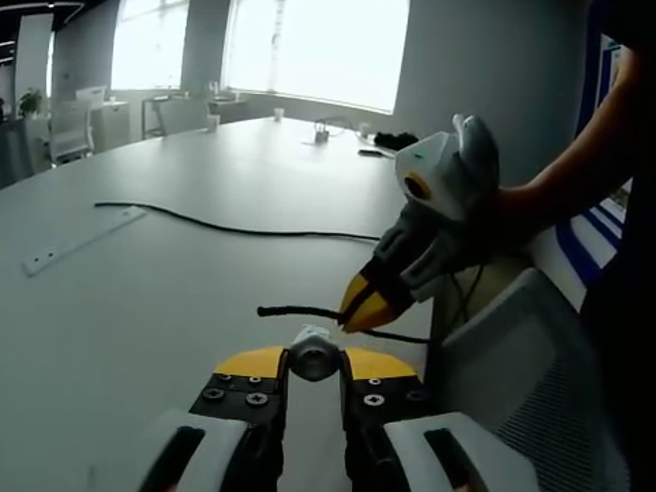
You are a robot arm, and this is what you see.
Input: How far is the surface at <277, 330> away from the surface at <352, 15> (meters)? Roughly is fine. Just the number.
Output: 2.6
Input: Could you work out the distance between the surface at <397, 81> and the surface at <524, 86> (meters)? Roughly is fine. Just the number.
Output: 1.1
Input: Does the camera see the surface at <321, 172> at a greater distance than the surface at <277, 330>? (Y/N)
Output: Y.
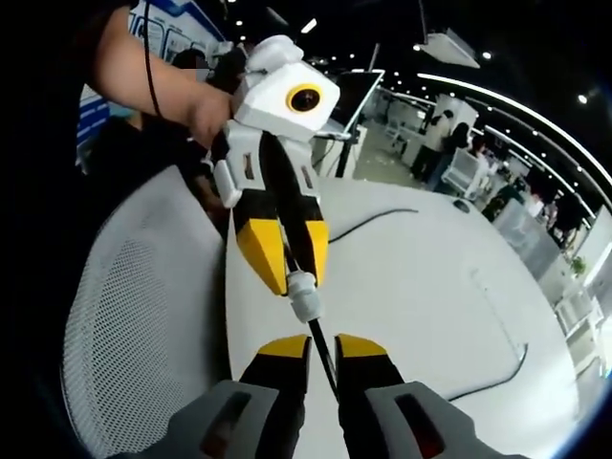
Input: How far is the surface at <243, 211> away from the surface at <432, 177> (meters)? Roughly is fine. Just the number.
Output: 3.4
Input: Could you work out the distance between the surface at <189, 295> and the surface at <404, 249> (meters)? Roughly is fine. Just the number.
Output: 0.4
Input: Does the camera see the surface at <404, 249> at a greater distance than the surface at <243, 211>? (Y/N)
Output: Y.
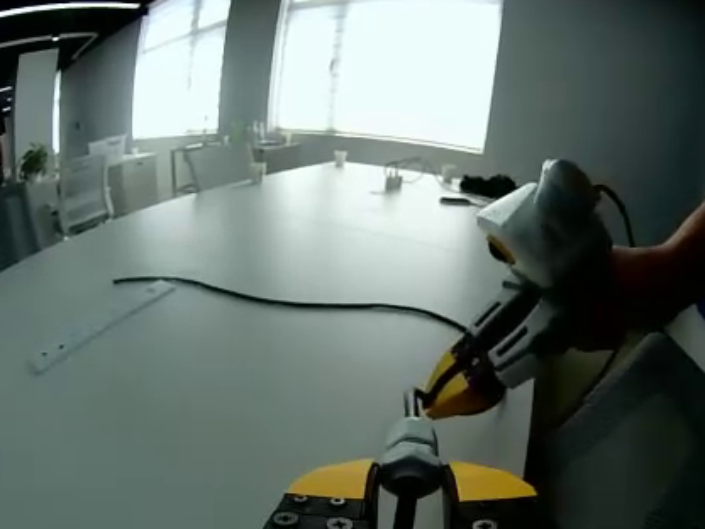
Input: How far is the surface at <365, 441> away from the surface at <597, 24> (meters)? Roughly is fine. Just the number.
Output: 2.6
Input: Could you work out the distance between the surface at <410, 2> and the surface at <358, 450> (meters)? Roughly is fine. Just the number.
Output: 2.8
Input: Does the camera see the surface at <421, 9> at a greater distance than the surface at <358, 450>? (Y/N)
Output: Y.
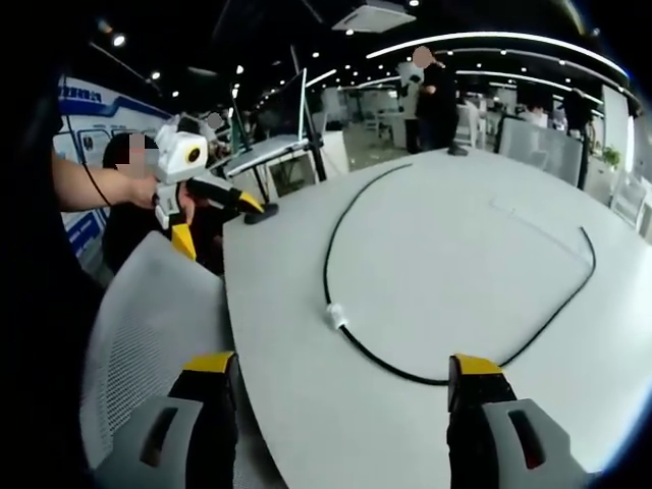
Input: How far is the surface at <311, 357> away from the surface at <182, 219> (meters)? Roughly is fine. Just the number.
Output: 0.2
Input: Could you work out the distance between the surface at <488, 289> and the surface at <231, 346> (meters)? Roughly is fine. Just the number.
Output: 0.4
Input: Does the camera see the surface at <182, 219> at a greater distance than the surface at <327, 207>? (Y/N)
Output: N.
